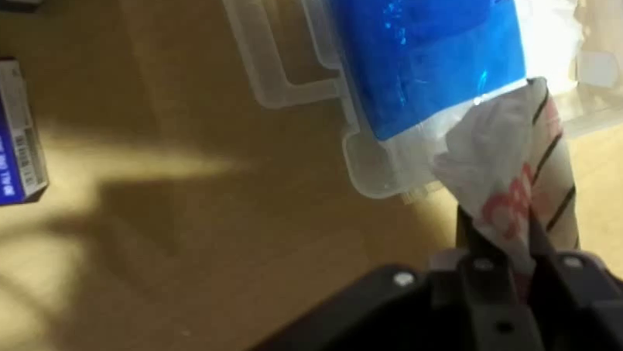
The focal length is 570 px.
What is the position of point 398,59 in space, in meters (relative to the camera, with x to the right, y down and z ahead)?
(0.045, -0.059, 0.287)

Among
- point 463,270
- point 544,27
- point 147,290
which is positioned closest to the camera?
point 463,270

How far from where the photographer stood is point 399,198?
357 mm

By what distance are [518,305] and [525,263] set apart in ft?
0.113

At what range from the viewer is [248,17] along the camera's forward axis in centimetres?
28.9

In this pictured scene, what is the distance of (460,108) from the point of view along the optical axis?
0.309 metres

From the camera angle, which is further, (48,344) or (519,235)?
(48,344)

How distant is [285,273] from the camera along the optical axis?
0.363 meters

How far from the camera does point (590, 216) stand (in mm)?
371

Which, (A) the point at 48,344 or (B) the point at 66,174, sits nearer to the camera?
(B) the point at 66,174

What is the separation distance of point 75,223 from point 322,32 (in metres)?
0.182

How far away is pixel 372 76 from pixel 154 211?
0.155 metres

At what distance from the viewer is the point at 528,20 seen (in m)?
0.325

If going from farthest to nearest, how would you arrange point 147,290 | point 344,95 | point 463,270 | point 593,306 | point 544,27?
1. point 147,290
2. point 544,27
3. point 344,95
4. point 463,270
5. point 593,306

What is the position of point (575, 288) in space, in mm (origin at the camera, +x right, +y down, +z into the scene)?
(54, 23, 110)

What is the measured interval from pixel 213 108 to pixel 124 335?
0.490ft

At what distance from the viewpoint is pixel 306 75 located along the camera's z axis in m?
0.325

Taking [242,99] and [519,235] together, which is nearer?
[519,235]

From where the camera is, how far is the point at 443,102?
30.1 centimetres

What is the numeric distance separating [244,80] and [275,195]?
0.231 feet

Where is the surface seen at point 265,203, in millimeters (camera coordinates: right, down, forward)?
(-27, 17, 351)

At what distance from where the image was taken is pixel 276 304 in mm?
367

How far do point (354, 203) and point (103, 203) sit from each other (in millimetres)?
145
